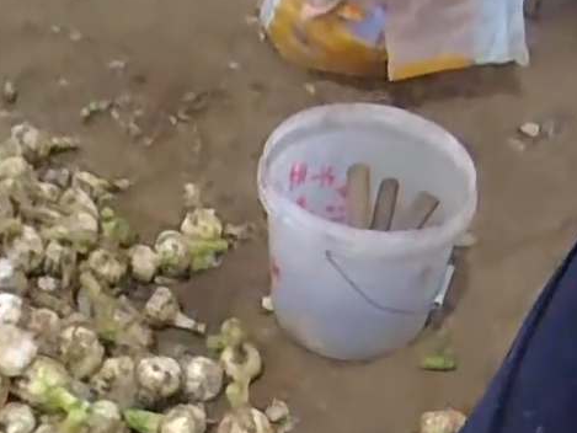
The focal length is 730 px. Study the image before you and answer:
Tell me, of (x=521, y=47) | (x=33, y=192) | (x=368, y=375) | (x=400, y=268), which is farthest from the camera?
(x=521, y=47)

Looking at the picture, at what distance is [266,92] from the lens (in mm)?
1233

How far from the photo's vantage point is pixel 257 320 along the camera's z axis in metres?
0.947

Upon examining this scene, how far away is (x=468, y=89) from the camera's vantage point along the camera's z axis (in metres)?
1.220

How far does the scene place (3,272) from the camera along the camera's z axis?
83.7 centimetres

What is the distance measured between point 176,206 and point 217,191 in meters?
0.063

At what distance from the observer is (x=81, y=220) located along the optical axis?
93.7 cm

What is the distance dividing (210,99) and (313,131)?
1.065ft

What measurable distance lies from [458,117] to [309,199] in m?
0.381

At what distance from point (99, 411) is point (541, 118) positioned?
79.9 cm

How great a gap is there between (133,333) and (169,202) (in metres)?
0.282

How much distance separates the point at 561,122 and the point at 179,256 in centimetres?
64.5

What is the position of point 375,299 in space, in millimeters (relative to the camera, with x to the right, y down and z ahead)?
(95, 90, 787)

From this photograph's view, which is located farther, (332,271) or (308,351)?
(308,351)

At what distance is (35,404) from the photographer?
2.434ft

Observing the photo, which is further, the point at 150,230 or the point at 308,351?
the point at 150,230

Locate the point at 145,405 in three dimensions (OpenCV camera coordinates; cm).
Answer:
(-15.8, 21.0, 81.7)

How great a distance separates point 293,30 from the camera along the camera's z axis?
1.217 m

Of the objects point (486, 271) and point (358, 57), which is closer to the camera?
point (486, 271)

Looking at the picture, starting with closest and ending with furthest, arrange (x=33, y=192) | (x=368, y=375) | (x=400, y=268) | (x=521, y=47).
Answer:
(x=400, y=268)
(x=368, y=375)
(x=33, y=192)
(x=521, y=47)

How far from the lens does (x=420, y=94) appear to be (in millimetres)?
1233

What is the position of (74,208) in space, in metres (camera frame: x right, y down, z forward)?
(-0.284, -0.010, 1.002)

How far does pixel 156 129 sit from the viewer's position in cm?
117.0
